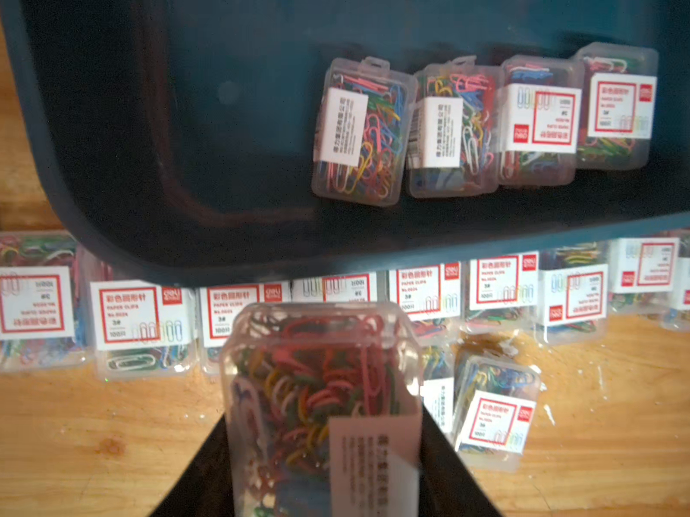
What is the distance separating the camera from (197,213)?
6.64 inches

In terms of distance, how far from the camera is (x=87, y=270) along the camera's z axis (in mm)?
146

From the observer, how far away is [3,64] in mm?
143

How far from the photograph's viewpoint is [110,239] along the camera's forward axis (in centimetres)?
10.4

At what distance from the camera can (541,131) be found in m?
0.180

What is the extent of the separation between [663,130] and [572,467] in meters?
0.248

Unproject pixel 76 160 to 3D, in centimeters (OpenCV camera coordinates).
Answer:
(-10.3, -3.5, 10.3)

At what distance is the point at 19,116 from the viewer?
14.8 centimetres

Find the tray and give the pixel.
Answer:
(221, 261)

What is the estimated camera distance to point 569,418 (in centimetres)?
24.9

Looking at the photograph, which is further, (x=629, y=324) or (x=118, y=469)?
(x=629, y=324)

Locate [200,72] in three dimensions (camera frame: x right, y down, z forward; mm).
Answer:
(-84, -101, 160)

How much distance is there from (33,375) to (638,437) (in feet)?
1.487

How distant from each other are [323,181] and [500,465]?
21.6 centimetres

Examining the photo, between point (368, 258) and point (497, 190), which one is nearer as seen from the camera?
point (368, 258)

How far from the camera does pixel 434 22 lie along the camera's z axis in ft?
0.602

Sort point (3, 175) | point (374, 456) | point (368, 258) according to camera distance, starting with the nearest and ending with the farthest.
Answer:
point (374, 456), point (368, 258), point (3, 175)

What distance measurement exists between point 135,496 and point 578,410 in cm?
33.4
